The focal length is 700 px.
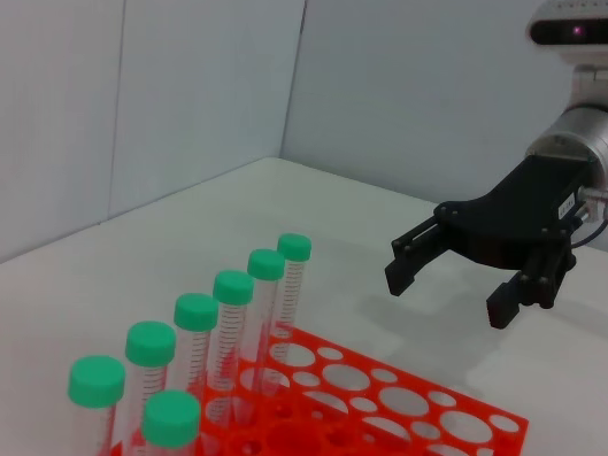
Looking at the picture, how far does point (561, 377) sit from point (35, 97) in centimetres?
47.4

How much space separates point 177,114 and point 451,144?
375 mm

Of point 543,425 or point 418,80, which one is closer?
point 543,425

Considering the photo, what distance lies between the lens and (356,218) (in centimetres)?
83.4

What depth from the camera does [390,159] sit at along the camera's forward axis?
3.162ft

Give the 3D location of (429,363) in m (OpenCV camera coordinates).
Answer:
(0.097, 0.106, 0.551)

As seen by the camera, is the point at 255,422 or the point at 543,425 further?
the point at 543,425

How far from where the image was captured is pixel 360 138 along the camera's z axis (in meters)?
0.971

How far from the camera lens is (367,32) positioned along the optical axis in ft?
3.021

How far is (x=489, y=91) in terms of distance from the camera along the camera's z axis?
0.885m

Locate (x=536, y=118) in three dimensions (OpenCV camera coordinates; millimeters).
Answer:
(285, -135, 874)

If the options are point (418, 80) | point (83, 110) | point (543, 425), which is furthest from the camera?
point (418, 80)

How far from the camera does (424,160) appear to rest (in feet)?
3.101

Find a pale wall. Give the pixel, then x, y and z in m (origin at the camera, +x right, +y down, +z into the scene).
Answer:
[155, 82], at (-0.146, -0.144, 0.686)

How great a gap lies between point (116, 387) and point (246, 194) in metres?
0.585

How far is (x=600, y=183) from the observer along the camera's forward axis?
49.4 centimetres

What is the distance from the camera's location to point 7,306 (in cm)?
51.2

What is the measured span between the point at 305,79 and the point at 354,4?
122 mm
